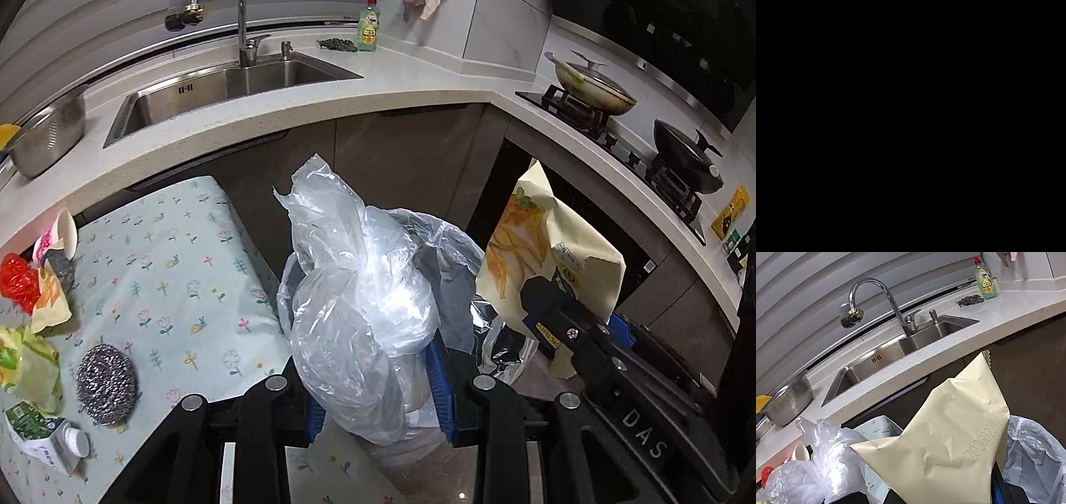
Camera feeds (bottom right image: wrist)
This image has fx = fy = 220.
What distance is the spot at pixel 1055,467 from the camera at? A rough figure will do.
That's 0.23 m.
From this vantage point, how far off is the spot at pixel 866,401? A rough figure will do.
It's roughly 0.57 m from the lens.
Estimate the real-world distance between the beige snack pouch near 948,464 and the spot at pixel 866,401. A rough figure will do.
My estimate is 0.50 m.
Depth of the beige snack pouch near 948,464 from the viewer? A rough figure will do.
The camera is 0.09 m from the beige snack pouch near 948,464.
Nearer to camera: the spot at pixel 842,402, or the spot at pixel 782,385?
Should be the spot at pixel 842,402.
Seen from the camera, which is farther off, the spot at pixel 964,361 or the spot at pixel 817,355?
The more distant is the spot at pixel 817,355.
Tell me the distance from the viewpoint to the spot at pixel 876,390. A rough figure will do.
Somewhere near 0.56 m.
